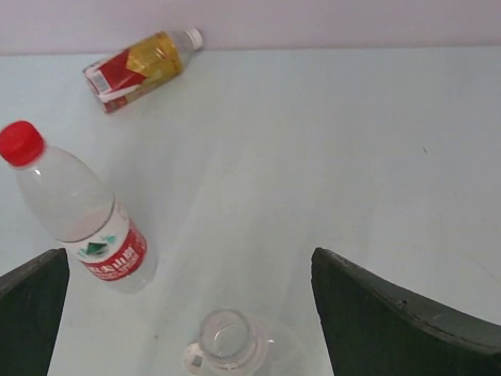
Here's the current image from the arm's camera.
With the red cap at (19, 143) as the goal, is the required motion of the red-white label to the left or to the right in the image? Left.
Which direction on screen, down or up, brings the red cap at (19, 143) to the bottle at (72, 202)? Down.
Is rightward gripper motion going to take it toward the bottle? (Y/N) N.
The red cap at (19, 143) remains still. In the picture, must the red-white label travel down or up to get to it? Up.
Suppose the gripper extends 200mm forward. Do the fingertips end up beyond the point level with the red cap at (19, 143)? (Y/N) Y.
